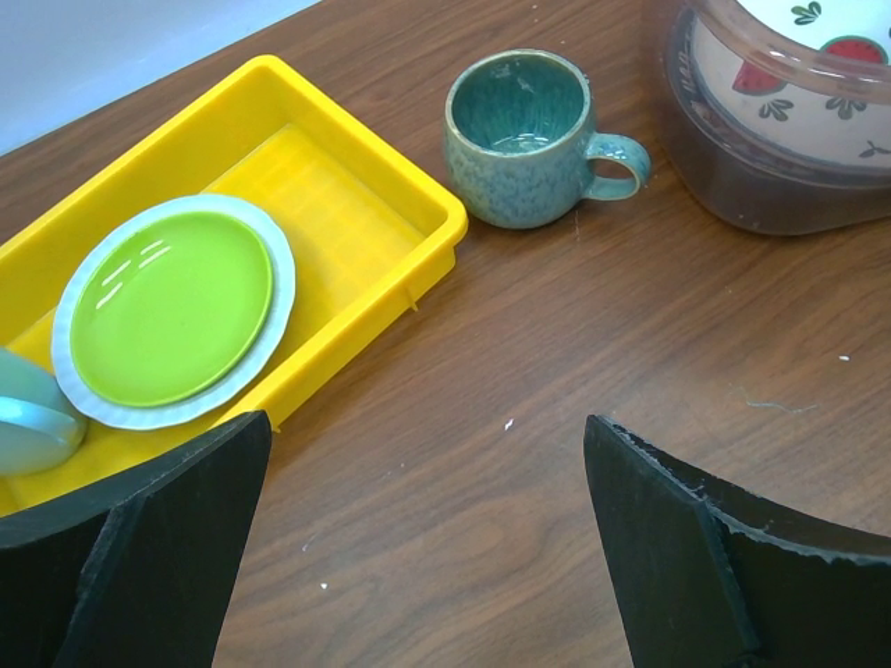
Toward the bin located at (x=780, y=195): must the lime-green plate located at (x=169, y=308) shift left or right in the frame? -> right
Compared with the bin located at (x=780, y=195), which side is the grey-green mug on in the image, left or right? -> left
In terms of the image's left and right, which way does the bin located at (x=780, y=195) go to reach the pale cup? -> left
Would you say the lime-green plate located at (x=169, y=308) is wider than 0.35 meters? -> nope
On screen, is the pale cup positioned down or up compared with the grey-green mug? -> down
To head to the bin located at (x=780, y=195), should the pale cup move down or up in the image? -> up
